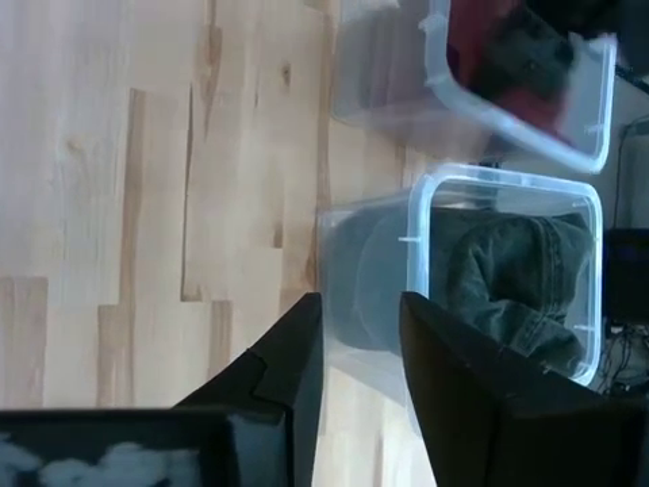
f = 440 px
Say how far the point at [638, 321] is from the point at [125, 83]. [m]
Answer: Close to 2.72 m.
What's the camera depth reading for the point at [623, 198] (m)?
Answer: 2.84 m, roughly.
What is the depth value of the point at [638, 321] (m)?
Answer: Maybe 2.29 m.
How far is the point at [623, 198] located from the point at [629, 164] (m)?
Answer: Roughly 0.24 m in a straight line.
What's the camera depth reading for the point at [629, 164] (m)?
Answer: That's 2.88 m.
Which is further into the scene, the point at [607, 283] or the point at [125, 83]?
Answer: Probably the point at [607, 283].
